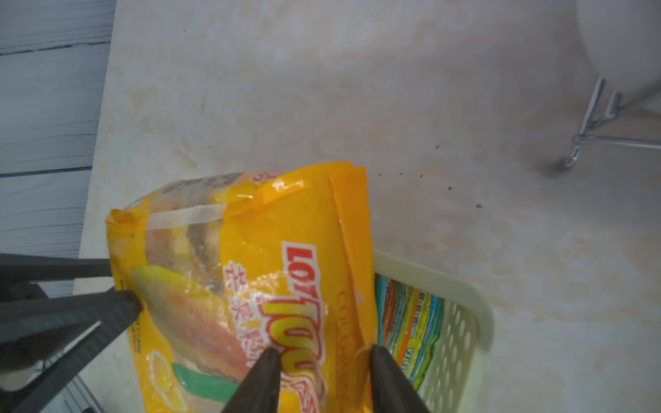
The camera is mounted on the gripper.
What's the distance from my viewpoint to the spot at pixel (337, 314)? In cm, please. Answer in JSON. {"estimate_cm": 7.9}
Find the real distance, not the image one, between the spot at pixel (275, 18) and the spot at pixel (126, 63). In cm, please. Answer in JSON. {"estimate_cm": 33.1}
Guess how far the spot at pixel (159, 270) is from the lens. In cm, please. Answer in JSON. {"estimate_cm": 10.4}
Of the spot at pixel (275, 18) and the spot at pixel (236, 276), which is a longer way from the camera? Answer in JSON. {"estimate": "spot at pixel (275, 18)"}
